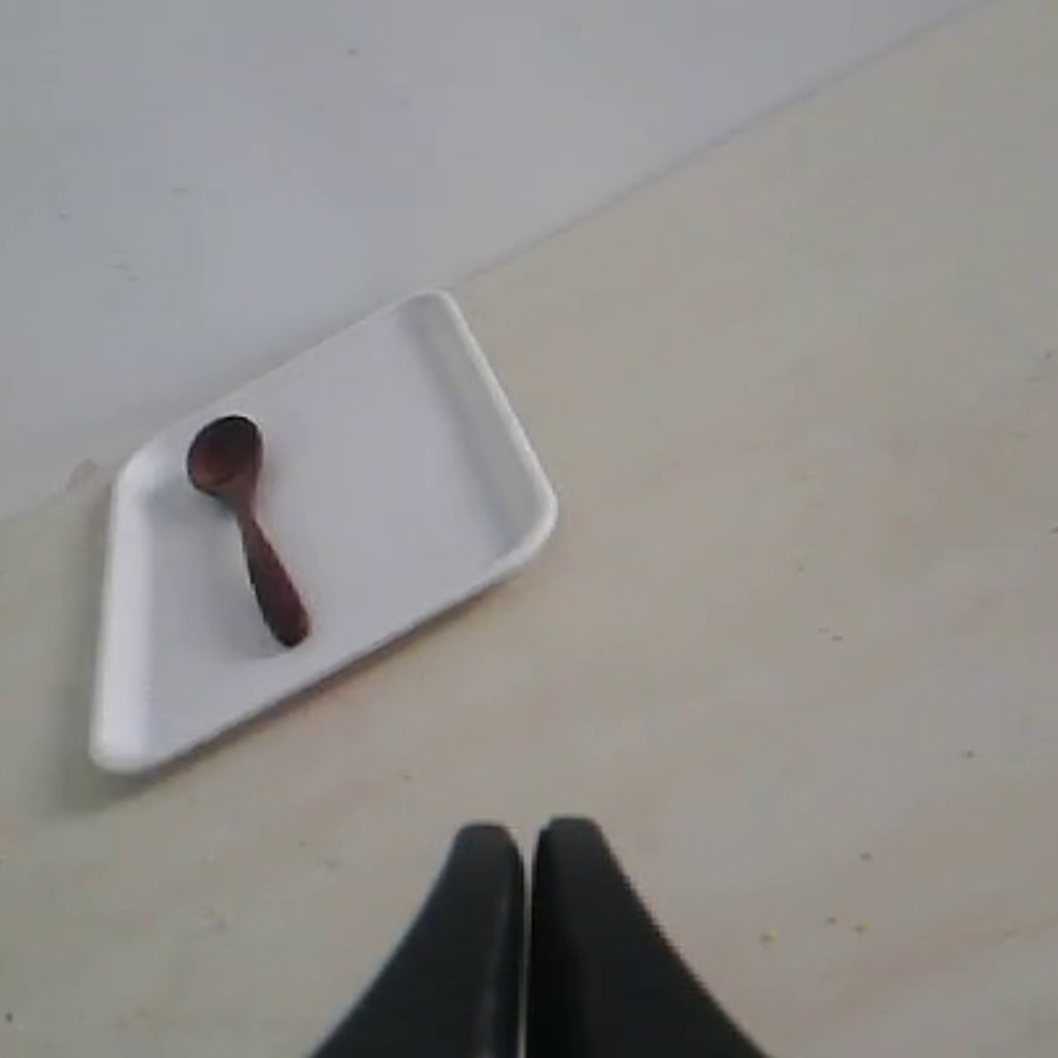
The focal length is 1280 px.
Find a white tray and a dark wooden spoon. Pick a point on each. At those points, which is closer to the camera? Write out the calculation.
White tray: at (410, 496), depth ~ 53.2 cm
Dark wooden spoon: at (222, 457), depth ~ 60.5 cm
Compare the depths: 53.2 < 60.5
Answer: white tray
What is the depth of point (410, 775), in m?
0.408
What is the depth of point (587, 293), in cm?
59.9
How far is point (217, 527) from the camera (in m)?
0.584
